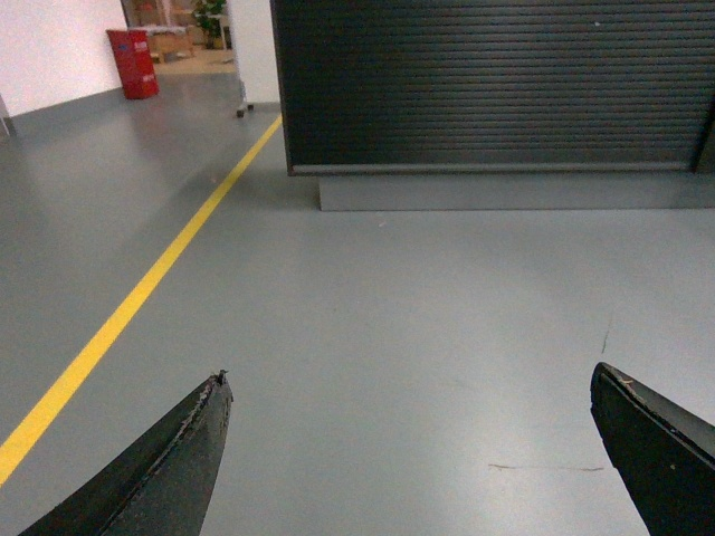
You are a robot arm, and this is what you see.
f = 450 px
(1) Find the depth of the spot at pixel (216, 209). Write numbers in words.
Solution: One hundred seventy-one centimetres
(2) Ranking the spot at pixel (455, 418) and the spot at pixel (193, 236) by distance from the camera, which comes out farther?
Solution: The spot at pixel (193, 236)
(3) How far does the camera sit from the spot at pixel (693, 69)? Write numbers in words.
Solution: One hundred thirty-two centimetres
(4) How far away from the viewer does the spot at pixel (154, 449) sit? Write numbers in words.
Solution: Eight centimetres
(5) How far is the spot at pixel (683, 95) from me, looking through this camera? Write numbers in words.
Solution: One hundred thirty-six centimetres
